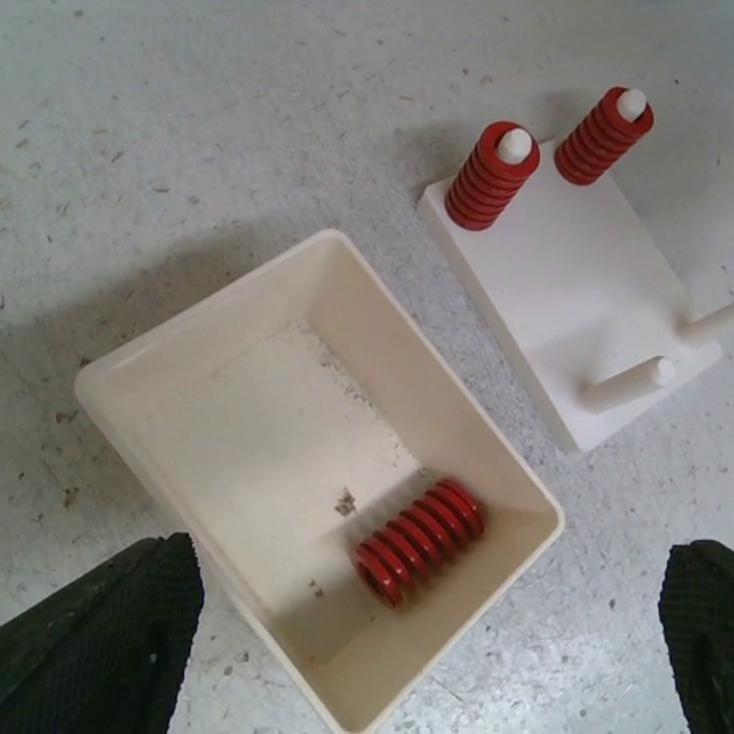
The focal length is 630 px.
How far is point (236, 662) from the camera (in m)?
0.247
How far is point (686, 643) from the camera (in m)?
0.087
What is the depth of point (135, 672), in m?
0.078
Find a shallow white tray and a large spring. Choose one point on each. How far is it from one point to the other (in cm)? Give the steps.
Shallow white tray: pixel (297, 390), depth ≈ 28.9 cm
Large spring: pixel (504, 161), depth ≈ 28.5 cm
Gap across the image ≈ 14.1 cm
Depth gap = 28.9 - 28.5 = 0.4 cm
Straight-line distance = √(gap across the image² + depth gap²) = √(14.1² + 0.4²) = 14.1 cm
